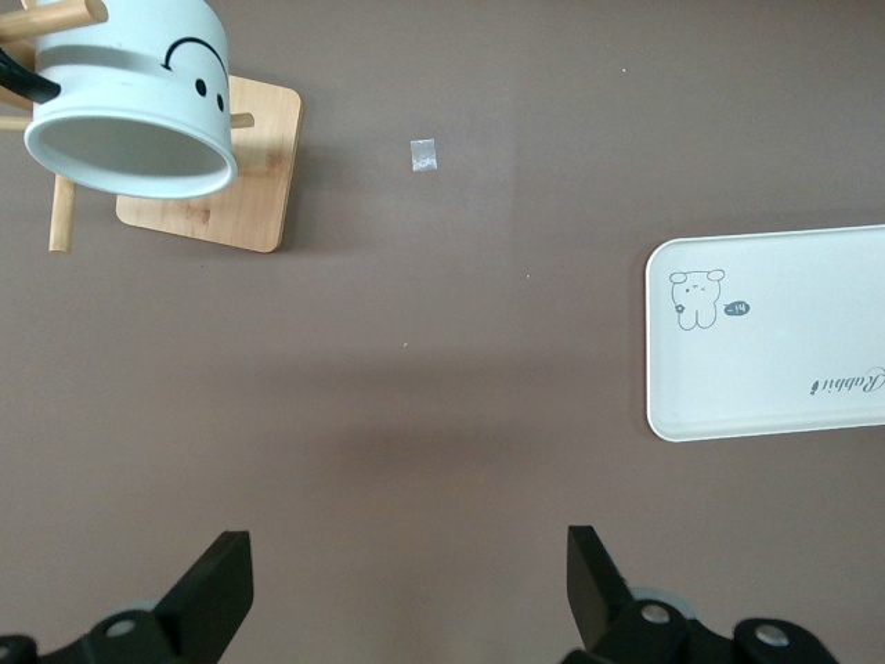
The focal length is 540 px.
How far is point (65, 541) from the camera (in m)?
0.583
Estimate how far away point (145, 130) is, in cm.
29.5
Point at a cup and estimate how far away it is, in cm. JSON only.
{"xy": [130, 89], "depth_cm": 24.2}
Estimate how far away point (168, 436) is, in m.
0.569
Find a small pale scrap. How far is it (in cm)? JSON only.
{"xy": [422, 148], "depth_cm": 53.5}
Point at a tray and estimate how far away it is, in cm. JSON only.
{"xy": [766, 324], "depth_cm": 57.3}
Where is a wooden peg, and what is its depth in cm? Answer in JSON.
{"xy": [29, 24], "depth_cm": 21.3}
